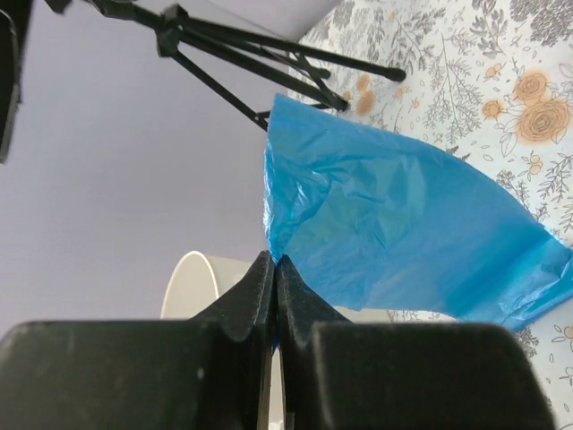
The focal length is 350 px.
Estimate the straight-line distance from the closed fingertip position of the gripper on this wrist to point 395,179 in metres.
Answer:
0.068

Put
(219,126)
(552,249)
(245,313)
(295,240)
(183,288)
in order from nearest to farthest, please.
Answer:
(245,313)
(295,240)
(552,249)
(183,288)
(219,126)

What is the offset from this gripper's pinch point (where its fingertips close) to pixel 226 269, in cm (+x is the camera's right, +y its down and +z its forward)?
(-5.1, 3.3, 20.4)

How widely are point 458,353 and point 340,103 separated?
1.923 ft

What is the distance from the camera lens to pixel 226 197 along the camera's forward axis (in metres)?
0.688

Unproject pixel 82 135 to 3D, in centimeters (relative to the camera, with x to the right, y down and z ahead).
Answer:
(-32.4, -13.6, 57.3)

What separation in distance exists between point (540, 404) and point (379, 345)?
0.014 metres

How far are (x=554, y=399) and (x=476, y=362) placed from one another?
1.207ft

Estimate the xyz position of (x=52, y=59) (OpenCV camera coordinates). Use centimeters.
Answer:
(-37.5, -26.1, 57.2)

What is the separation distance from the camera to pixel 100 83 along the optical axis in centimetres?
60.4

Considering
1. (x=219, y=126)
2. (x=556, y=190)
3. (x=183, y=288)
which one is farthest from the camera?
(x=219, y=126)

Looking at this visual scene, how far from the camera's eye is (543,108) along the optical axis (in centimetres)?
34.0

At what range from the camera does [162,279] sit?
597 millimetres

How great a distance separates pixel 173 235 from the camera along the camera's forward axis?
620mm

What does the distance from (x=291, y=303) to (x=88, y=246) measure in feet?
1.806

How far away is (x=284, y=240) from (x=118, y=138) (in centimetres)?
56.0

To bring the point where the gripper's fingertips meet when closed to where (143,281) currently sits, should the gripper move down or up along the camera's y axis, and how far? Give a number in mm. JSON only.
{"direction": "down", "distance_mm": 87}

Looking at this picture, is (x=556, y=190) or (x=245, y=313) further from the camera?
(x=556, y=190)

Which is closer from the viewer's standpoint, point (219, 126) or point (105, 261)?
point (105, 261)

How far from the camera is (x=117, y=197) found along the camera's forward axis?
0.584 m

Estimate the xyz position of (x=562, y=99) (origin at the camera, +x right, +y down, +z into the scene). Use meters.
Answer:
(0.267, -0.111, 0.327)

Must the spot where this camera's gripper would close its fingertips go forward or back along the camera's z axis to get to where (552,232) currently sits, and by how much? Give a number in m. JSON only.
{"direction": "forward", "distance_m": 0.165}

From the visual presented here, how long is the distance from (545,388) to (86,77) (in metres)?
0.742

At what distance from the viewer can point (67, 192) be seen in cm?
54.8

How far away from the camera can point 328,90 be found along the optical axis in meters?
0.544

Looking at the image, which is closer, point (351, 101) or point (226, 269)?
point (226, 269)

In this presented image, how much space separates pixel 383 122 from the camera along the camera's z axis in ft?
1.697
